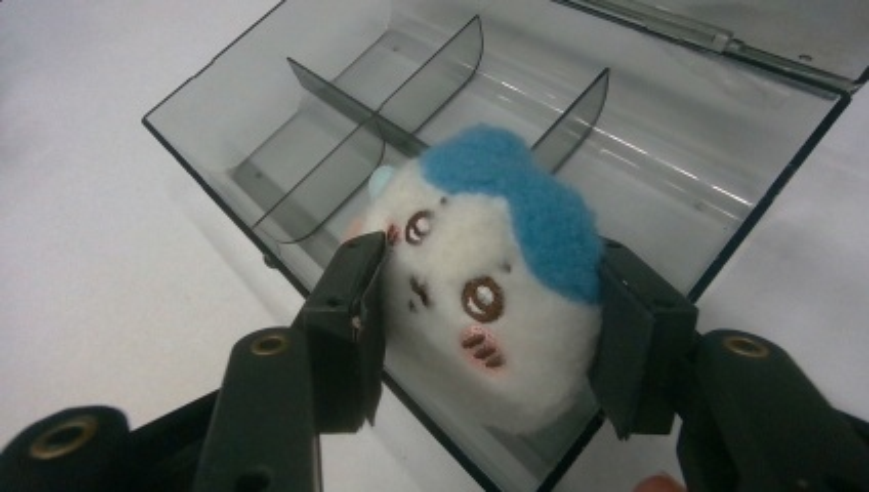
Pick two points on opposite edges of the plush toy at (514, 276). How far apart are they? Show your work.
Real size ≈ 4.3 cm
Endpoints: (386, 302), (597, 260)
Size in the image = √((597 - 386)² + (302 - 260)²) = 215 px
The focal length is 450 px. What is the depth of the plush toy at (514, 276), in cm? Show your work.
Distance = focal length · real size / size in the image = 450 · 4.3 / 215 = 9.0 cm
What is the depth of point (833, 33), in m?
0.164
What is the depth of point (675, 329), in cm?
6.9
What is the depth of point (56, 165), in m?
0.241
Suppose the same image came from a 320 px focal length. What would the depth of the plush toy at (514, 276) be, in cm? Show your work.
Distance = focal length · real size / size in the image = 320 · 4.3 / 215 = 6.4 cm
